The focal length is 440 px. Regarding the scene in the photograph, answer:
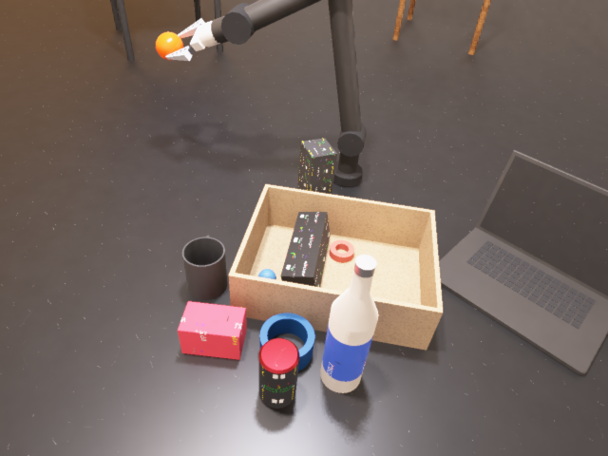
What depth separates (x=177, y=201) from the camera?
117.7 centimetres

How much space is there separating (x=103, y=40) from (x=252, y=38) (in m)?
0.671

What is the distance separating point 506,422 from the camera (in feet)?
2.567

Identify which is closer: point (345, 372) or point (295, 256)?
point (345, 372)

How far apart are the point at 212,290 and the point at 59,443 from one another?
36.3 cm

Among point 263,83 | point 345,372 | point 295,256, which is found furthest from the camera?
point 263,83

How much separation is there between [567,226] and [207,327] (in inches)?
32.44

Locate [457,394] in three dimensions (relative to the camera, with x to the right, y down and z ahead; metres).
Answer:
(0.282, 0.306, 0.816)

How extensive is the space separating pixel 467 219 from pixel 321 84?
0.898 metres

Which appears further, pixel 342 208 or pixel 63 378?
pixel 342 208

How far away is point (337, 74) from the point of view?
109.5 cm

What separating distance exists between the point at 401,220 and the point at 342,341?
0.434 metres

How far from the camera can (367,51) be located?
210.3 cm

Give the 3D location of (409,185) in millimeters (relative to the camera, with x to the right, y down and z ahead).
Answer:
(311, -124, 1303)

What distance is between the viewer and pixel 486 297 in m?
0.981

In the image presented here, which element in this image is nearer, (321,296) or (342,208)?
(321,296)

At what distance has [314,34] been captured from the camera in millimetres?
2235

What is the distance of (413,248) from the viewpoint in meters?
1.098

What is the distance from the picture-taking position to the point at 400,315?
829 millimetres

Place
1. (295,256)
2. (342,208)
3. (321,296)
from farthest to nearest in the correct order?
(342,208)
(295,256)
(321,296)

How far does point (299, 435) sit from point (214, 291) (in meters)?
0.337

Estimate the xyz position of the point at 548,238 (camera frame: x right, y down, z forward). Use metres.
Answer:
(0.577, 0.026, 1.048)

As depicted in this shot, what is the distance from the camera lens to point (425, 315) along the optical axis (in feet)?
2.681
